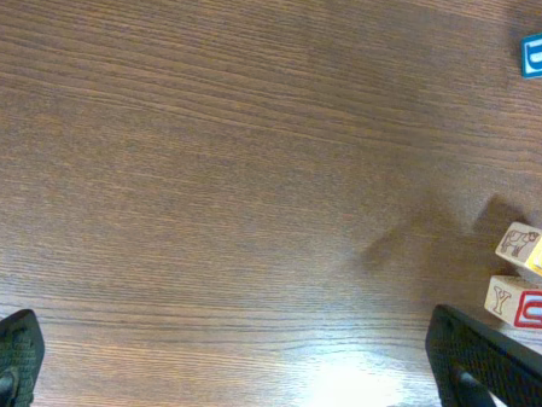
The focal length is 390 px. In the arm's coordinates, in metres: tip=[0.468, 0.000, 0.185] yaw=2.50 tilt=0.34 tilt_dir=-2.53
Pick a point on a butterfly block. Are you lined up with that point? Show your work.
Butterfly block: at (532, 249)
Where the gripper would land: (206, 201)
Error right in the image ≈ 0.241 m
Error up in the image ≈ -0.032 m
Image right, in the arm's axes = (cos(yaw), sin(yaw)) = (cos(2.50), sin(2.50)) = (-0.801, 0.598)
Image up, in the arm's axes = (-sin(yaw), cos(yaw)) = (-0.598, -0.801)
Move = error right × image right + error up × image up = 0.241 × (-0.801, 0.598) + (-0.032) × (-0.598, -0.801) = (-0.174, 0.170) m
Goal = tip + move = (0.468, 0.000) + (-0.174, 0.170) = (0.294, 0.170) m
Length of the move = √((-0.174)² + 0.170²) = 0.243 m
Lined up (within 0.02 m)? 0.243 ≥ 0.02, so no
